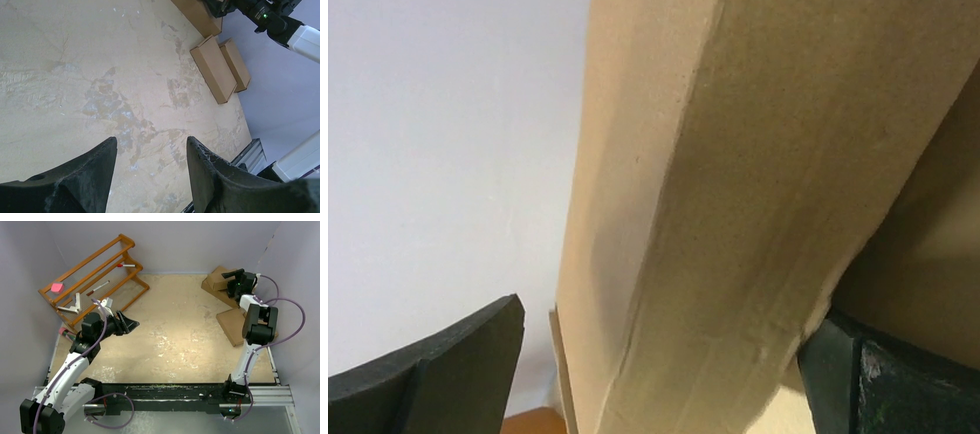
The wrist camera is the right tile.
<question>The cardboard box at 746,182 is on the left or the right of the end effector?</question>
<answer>right</answer>
